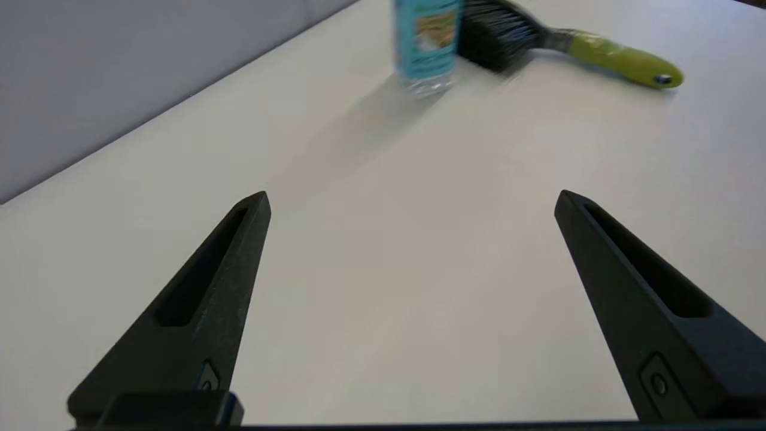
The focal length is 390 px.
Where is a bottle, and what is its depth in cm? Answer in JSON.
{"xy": [426, 18], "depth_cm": 33.8}
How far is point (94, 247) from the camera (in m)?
0.314
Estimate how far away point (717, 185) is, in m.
0.329
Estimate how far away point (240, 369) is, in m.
0.257
